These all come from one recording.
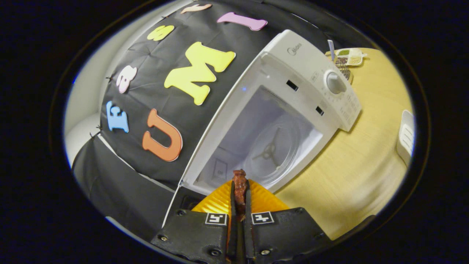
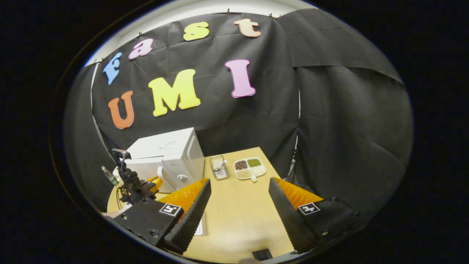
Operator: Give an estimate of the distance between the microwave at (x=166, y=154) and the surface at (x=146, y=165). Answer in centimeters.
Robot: The surface at (x=146, y=165) lies at a distance from the microwave at (x=166, y=154) of about 12.1 centimeters.
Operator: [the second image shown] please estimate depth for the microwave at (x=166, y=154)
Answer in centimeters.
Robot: Along the camera's viewing axis, the microwave at (x=166, y=154) is 39.6 centimeters out.
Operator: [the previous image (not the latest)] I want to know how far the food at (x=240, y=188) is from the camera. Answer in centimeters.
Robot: The camera sees the food at (x=240, y=188) at a depth of 11.2 centimeters.
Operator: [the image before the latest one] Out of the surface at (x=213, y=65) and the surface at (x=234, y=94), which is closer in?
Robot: The surface at (x=213, y=65) and the surface at (x=234, y=94) differ in depth, and the closer of them is the surface at (x=234, y=94).
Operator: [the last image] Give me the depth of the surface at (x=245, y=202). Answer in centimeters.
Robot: The depth of the surface at (x=245, y=202) is 41.9 centimeters.
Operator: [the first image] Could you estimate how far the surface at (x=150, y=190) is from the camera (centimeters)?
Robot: Measured from the camera, the surface at (x=150, y=190) is 56.4 centimeters away.
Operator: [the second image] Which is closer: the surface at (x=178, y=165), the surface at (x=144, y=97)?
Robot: For the surface at (x=178, y=165) versus the surface at (x=144, y=97), closer to the camera is the surface at (x=178, y=165).
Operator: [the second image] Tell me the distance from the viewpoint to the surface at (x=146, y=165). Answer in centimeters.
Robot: The distance from the camera to the surface at (x=146, y=165) is 36.0 centimeters.
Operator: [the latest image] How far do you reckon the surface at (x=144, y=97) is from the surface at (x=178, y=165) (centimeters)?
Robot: The Euclidean distance from the surface at (x=144, y=97) to the surface at (x=178, y=165) measures 67.1 centimeters.
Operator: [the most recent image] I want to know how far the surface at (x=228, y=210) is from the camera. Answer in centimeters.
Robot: The picture puts the surface at (x=228, y=210) at a depth of 38.4 centimeters.
